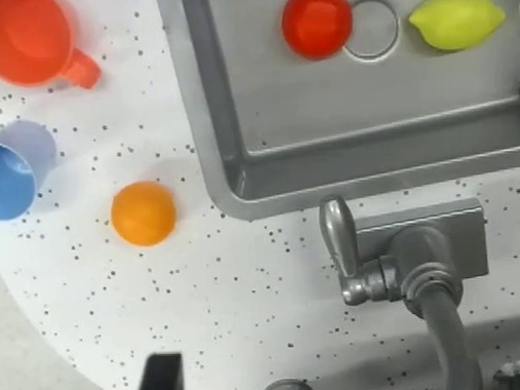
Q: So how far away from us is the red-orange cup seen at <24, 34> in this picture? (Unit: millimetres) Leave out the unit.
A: 437
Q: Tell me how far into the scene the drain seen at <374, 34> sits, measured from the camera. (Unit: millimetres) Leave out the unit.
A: 506
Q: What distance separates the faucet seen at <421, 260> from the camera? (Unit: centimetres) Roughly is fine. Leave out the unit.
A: 45
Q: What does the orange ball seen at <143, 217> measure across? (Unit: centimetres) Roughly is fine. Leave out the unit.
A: 4
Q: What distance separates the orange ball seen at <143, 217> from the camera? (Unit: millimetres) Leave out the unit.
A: 476
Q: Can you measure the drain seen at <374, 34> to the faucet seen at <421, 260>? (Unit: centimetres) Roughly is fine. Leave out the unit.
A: 17
